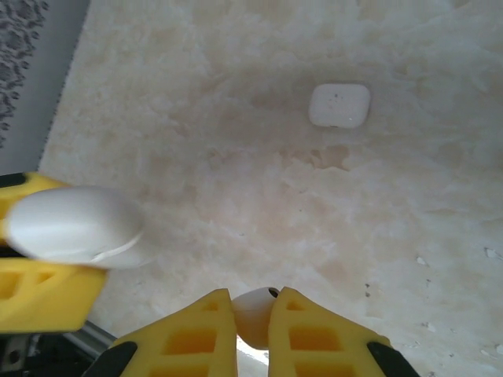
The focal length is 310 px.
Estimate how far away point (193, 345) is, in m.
0.072
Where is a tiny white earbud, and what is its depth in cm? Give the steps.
Pixel: (252, 306)
Endpoints: (246, 342), (257, 289)
Apparent span = √((257 − 246)² + (342 − 289)²) = 54 px
True span ≈ 1.5 cm
Distance = focal length × true span / apparent span = 310 × 1.5 / 54 = 8.6 cm
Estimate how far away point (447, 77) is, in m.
0.287
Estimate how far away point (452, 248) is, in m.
0.261
